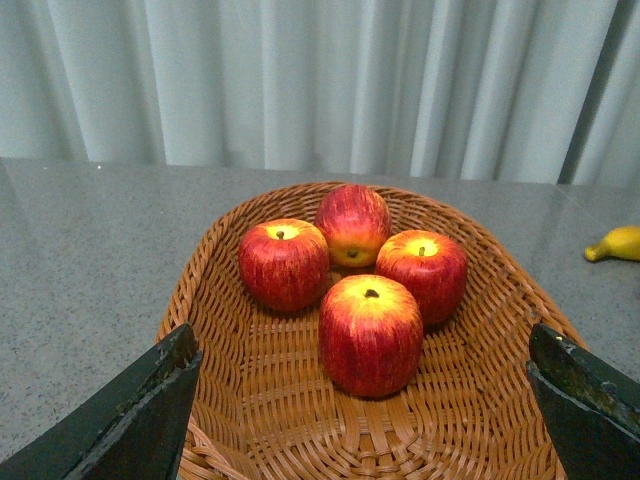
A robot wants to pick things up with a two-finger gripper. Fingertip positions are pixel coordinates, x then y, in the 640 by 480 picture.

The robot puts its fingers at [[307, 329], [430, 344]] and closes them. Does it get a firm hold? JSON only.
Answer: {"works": true}

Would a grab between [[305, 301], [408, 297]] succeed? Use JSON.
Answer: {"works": false, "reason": "slips"}

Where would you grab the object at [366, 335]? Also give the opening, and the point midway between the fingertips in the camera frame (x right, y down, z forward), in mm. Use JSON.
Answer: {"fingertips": [[302, 327], [437, 346]], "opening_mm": 88, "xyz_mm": [32, 59, 260]}

